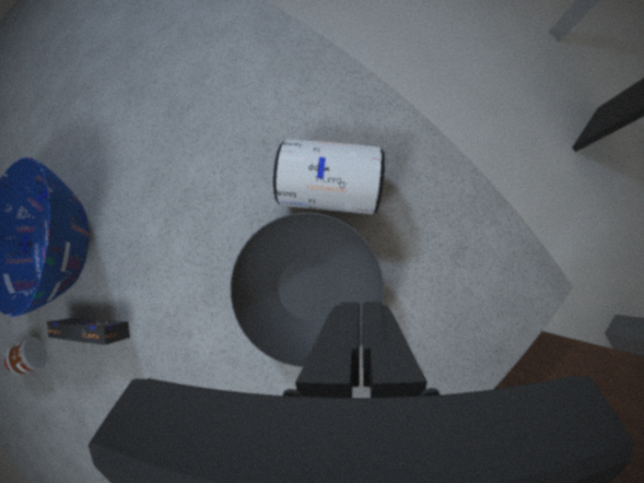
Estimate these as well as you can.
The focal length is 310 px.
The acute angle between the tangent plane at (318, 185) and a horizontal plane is 34 deg.
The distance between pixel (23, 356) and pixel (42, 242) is 193 millimeters.
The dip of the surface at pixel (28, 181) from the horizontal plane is 74 deg.
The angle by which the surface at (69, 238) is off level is 74 deg.
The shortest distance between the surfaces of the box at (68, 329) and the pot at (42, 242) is 22 millimeters.
